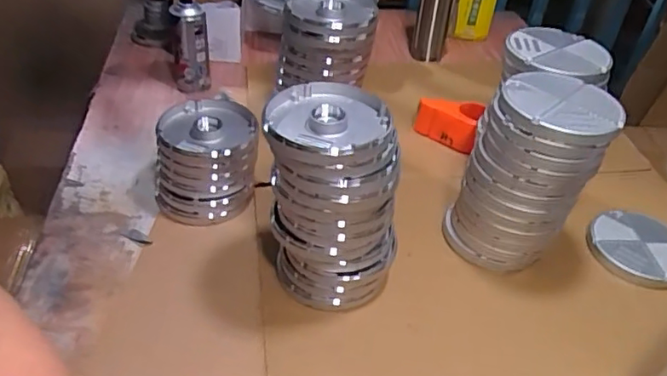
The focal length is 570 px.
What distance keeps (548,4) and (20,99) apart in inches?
54.32

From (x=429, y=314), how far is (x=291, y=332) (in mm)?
170

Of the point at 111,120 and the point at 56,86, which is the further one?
the point at 56,86

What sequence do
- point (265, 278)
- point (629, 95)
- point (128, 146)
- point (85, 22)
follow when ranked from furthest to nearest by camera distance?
point (629, 95)
point (85, 22)
point (128, 146)
point (265, 278)

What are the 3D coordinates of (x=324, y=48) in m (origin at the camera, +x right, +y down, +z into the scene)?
(-0.013, -0.189, 0.772)

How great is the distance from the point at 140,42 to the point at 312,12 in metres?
0.509

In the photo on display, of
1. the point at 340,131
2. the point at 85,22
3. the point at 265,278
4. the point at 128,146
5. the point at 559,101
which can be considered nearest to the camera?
the point at 340,131

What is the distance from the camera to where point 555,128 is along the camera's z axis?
603mm

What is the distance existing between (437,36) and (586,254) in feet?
1.986

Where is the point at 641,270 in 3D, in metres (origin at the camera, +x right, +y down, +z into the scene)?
(0.404, 0.108, 0.744)

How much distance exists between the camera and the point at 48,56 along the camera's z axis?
1350 millimetres

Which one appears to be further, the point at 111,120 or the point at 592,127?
the point at 111,120

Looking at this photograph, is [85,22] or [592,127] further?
[85,22]

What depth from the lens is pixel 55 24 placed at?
131.1 cm

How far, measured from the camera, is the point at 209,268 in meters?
0.721

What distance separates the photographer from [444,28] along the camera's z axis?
1.201 m

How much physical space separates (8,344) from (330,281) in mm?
395

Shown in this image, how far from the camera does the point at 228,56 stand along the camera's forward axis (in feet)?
3.582

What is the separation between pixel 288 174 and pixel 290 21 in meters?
0.296

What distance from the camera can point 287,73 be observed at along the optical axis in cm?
82.9

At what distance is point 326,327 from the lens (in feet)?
2.137

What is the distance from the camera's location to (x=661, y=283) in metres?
0.735

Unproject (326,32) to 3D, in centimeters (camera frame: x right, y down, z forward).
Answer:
(-0.9, -20.7, 75.5)
